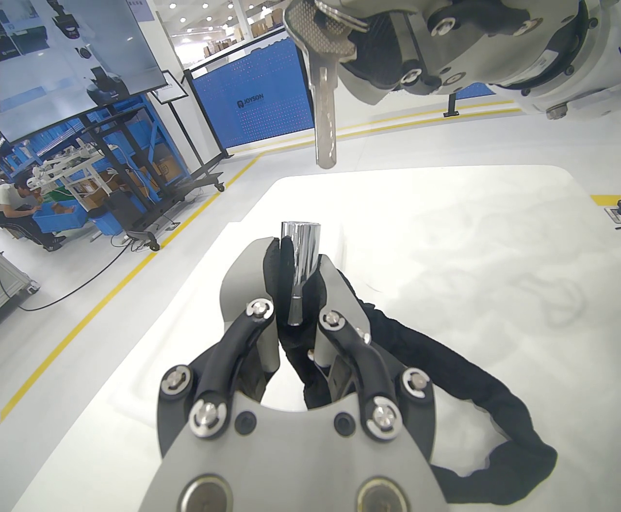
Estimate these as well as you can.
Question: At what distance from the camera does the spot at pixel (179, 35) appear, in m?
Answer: It's roughly 2.801 m from the lens.

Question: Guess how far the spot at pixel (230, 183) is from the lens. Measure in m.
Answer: About 2.638 m.

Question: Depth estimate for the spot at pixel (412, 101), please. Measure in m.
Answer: I'd estimate 2.429 m.

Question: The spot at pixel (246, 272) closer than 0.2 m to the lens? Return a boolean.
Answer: true

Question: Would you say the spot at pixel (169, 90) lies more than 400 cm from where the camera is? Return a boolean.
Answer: false

